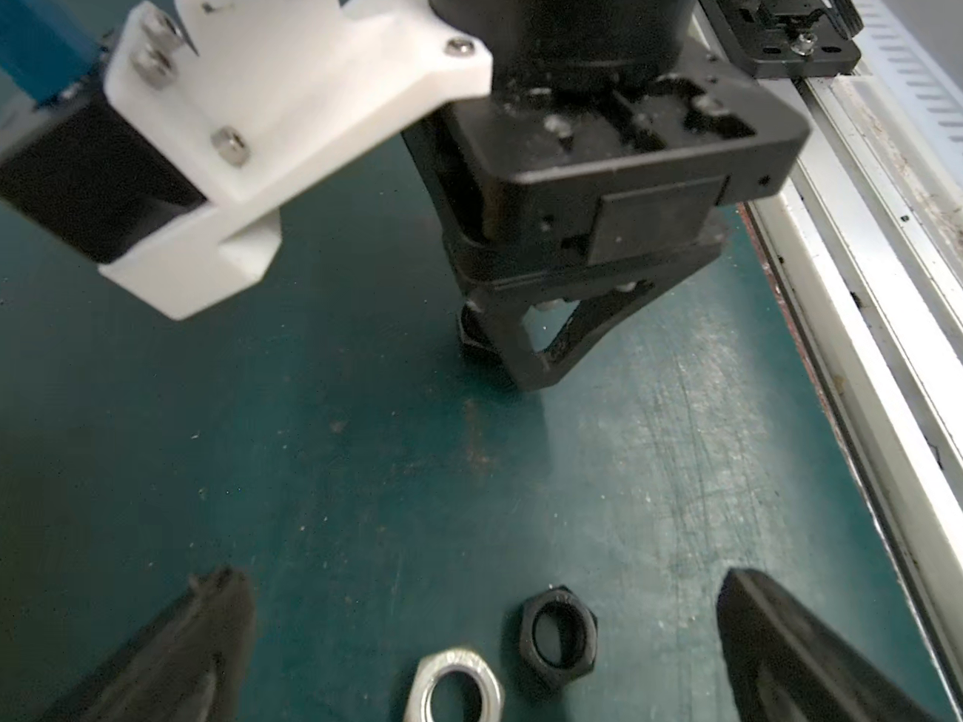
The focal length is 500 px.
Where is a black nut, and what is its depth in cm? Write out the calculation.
Position in the image: (555, 602)
Endpoints: (521, 656), (595, 616)
Span in pixels = sqrt((595 - 521)**2 + (656 - 616)**2) = 84 px
Real span ~ 2.2 cm
Depth = focal length * real span / span in pixels = 500 * 2.2 / 84 = 13.1 cm
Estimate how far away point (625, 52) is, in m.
0.093
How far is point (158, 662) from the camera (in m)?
0.072
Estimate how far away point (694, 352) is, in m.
0.192
